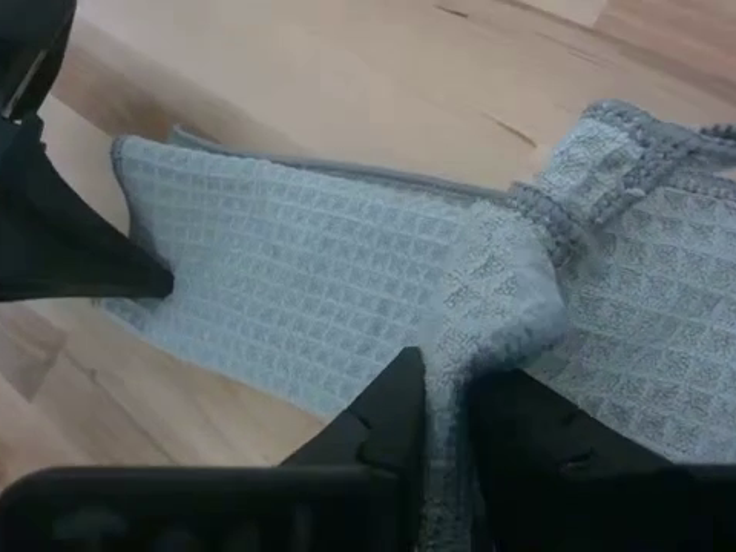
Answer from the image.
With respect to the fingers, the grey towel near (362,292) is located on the left.
